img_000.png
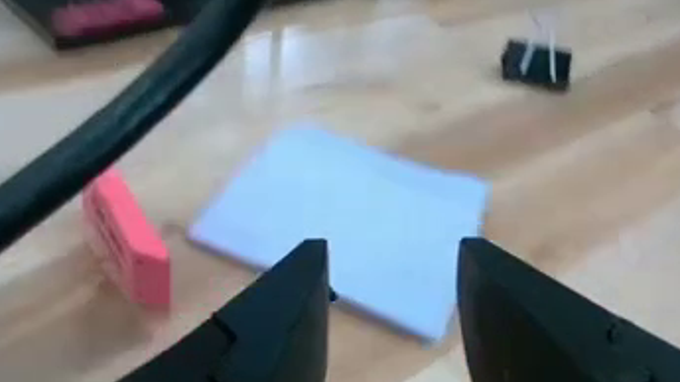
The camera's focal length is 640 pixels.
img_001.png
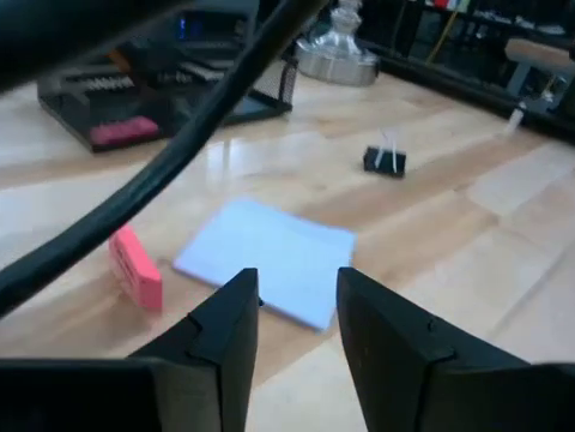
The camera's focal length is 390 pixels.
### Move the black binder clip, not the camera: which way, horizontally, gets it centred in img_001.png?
Left.

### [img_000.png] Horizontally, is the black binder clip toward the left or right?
Right.

